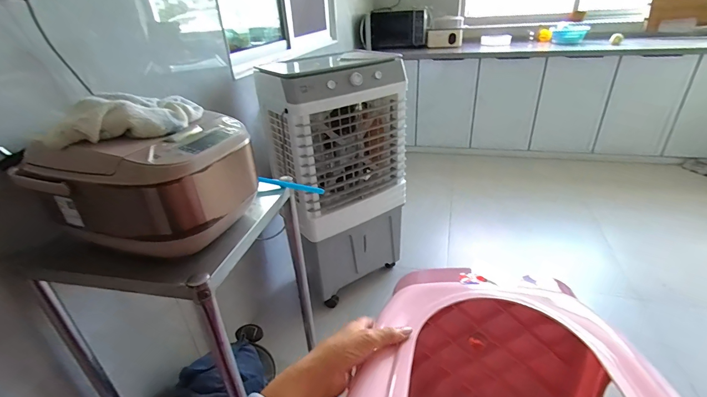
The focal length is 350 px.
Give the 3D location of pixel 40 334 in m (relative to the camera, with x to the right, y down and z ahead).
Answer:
(-0.653, 0.284, 0.732)

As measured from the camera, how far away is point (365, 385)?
0.377 meters

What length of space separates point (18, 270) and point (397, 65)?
1228 millimetres

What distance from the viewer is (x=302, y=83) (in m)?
1.135

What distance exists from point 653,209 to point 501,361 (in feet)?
7.501

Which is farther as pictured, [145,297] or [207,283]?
[145,297]

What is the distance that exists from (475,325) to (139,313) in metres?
1.085

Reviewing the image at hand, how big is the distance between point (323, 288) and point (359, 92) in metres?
0.849

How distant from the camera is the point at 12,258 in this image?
0.655 m

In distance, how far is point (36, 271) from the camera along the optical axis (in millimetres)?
630

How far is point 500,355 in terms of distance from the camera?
0.653 m

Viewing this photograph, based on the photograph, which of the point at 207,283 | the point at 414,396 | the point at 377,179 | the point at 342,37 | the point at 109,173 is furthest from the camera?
the point at 342,37

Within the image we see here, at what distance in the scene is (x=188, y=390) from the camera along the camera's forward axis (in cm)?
104.2

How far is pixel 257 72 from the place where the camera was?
54.58 inches

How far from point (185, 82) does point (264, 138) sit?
1.345 ft

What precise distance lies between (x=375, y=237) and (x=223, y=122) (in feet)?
3.440

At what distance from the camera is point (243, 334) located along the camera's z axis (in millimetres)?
1162

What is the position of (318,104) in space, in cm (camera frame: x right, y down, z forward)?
(-11.8, -31.9, 119.0)

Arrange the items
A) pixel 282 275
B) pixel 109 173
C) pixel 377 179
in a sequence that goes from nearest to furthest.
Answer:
1. pixel 109 173
2. pixel 377 179
3. pixel 282 275

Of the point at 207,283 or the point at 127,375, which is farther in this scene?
the point at 127,375

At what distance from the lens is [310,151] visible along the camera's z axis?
1242 mm

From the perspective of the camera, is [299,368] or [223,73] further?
[223,73]

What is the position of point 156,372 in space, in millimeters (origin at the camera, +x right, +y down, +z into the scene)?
(-682, 605, 1216)
